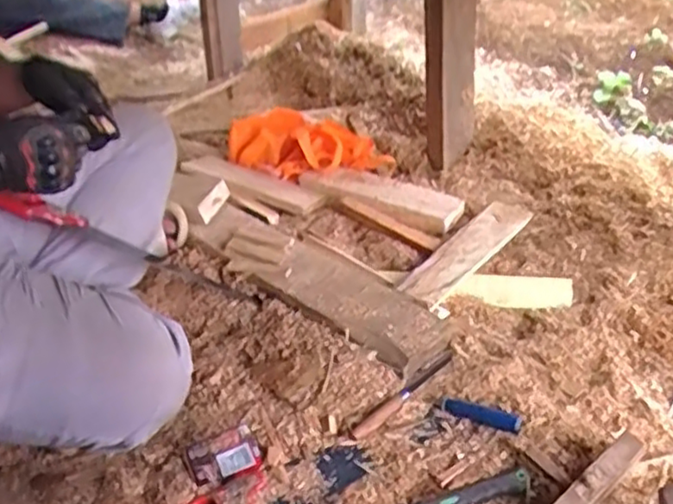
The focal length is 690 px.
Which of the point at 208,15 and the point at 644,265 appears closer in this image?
the point at 644,265

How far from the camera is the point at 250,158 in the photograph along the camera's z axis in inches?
59.98

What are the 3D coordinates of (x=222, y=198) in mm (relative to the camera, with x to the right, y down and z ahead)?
(-210, -99, 1275)

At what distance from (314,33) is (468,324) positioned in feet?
3.00

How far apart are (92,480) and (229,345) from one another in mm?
288

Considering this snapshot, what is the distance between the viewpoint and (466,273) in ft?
3.88

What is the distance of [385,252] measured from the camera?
1.28 metres

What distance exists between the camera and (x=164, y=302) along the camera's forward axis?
1222mm

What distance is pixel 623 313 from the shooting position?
108.0 centimetres

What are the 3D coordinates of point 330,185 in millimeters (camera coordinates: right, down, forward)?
(-12, -138, 1428)

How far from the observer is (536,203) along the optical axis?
133.2 cm

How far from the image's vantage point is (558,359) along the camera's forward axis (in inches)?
39.73

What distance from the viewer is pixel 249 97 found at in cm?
178.2

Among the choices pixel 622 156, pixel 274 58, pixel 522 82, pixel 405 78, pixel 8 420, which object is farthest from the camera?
pixel 522 82

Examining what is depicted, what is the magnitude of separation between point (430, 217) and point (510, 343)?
0.34 m

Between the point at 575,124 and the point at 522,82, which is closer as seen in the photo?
the point at 575,124

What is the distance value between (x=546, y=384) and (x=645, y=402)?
0.419 ft

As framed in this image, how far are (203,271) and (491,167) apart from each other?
61.8cm

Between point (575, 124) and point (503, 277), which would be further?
point (575, 124)

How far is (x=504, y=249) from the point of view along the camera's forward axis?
124.6 cm

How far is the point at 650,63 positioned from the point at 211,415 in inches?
91.59

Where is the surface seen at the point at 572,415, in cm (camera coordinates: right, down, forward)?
(31.0, 21.5, 91.1)

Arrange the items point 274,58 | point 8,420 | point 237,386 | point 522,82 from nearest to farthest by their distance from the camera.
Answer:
point 8,420 → point 237,386 → point 274,58 → point 522,82
